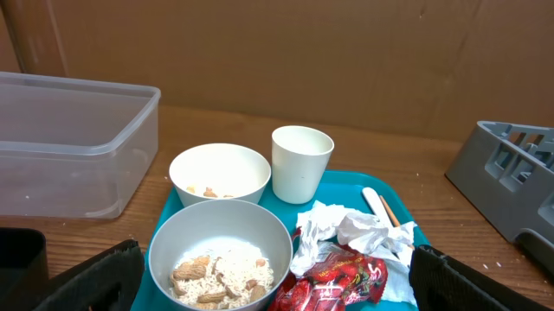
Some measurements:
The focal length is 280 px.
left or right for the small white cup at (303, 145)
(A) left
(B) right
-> (B)
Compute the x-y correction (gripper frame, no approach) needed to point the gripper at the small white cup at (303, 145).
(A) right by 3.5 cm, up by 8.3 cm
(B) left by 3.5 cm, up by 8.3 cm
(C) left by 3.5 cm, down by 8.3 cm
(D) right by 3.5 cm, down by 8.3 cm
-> (D)
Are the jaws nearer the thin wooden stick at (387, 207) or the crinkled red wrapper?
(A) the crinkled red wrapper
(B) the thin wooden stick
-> (A)
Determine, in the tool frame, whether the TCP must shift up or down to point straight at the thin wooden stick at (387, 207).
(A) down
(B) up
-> (A)
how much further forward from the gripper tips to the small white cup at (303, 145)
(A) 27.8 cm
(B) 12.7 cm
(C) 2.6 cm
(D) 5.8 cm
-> (A)
